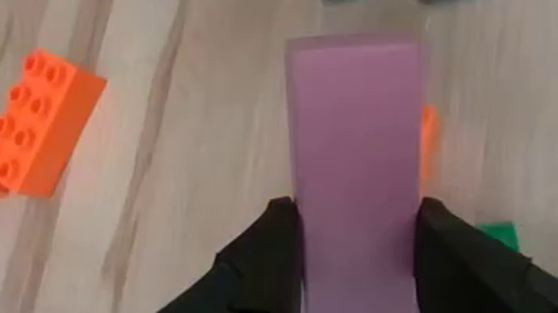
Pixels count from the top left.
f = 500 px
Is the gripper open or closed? Closed around a block
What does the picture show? A purple block sits between two black gripper fingers above a wood-grain surface, with an orange studded brick to the left and parts of other orange, green and dark pieces in view.
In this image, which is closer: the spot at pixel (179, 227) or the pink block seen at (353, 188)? The pink block seen at (353, 188).
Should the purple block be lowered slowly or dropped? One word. Slowly
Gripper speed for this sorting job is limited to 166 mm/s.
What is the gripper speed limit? 166 mm/s
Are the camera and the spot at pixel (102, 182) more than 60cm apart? No.
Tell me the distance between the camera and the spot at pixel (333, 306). 10.3cm.
